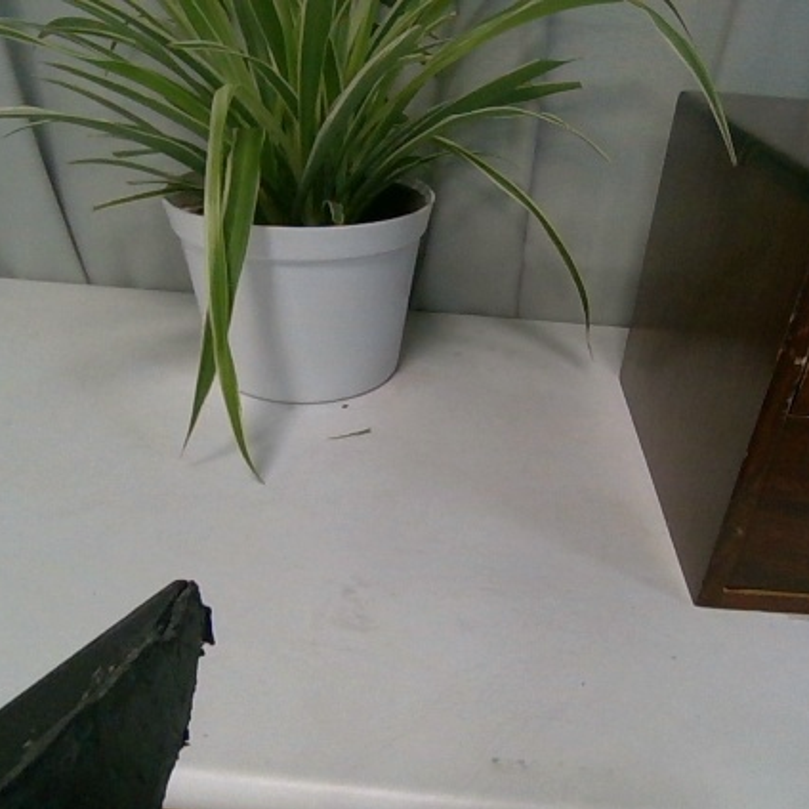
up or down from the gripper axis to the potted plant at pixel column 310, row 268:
down
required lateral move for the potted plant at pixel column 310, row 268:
left
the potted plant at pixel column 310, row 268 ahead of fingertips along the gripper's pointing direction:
404 mm
